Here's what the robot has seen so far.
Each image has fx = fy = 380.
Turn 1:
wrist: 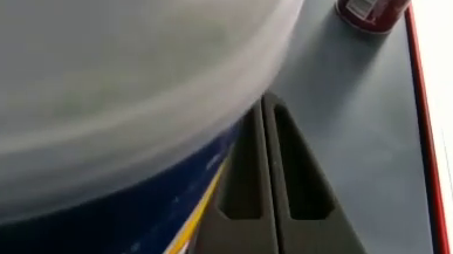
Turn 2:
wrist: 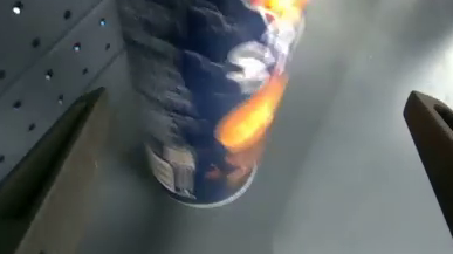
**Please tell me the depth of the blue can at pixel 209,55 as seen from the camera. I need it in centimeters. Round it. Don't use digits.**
twelve centimetres

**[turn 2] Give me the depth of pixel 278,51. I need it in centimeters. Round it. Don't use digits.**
thirteen centimetres

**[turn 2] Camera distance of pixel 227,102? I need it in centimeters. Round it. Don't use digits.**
fourteen centimetres

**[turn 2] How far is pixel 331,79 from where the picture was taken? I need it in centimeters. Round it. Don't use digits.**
twenty-eight centimetres

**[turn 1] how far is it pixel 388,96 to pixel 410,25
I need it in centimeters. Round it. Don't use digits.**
thirteen centimetres

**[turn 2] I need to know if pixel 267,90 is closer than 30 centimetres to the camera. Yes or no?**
yes

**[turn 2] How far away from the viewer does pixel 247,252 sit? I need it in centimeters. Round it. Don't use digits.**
twenty-one centimetres

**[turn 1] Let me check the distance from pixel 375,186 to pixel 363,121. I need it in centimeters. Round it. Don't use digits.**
six centimetres

